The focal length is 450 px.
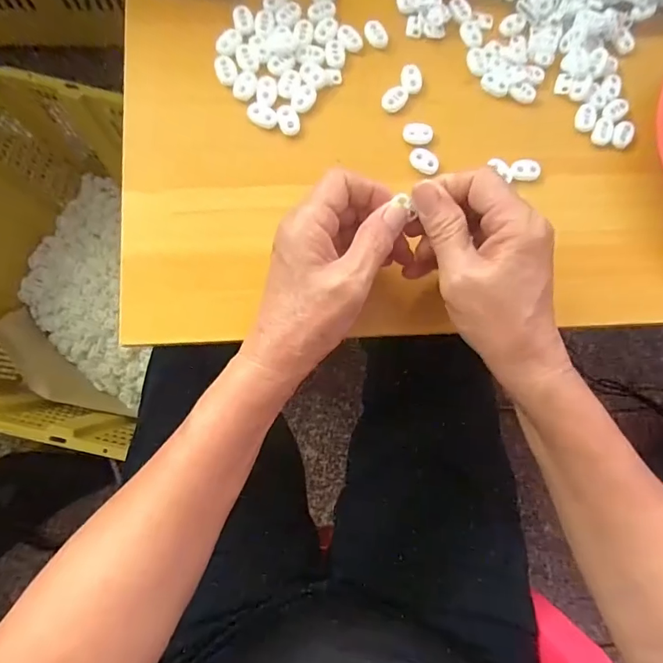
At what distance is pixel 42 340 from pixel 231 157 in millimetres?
561

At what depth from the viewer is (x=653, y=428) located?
0.524 m

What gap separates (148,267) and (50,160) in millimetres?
609

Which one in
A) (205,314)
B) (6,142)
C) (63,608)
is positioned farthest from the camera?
(6,142)

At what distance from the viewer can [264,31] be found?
0.346 metres

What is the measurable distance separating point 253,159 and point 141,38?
0.115 meters

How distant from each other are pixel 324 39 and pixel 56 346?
0.640 m

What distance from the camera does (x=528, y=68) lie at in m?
0.359

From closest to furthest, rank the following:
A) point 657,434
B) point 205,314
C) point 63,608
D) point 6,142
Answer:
point 63,608, point 205,314, point 657,434, point 6,142

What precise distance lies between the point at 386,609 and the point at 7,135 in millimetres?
787

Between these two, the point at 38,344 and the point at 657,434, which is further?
the point at 38,344

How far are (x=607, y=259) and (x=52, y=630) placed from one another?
42.4 cm

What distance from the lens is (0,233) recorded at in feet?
2.266

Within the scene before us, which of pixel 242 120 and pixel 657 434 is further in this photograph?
pixel 657 434

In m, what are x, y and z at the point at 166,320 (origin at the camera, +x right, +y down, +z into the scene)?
(-0.116, -0.008, 0.319)

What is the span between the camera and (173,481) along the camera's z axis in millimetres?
250

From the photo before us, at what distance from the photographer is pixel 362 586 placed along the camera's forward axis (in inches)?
16.28

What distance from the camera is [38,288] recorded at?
74.1 cm

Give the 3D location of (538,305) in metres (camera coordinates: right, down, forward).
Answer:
(0.111, -0.014, 0.245)

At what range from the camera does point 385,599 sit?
407 mm

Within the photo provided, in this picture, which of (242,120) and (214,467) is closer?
(214,467)

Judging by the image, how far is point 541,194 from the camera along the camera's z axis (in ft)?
1.144

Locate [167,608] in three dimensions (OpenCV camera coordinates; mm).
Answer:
(-95, 160, 263)
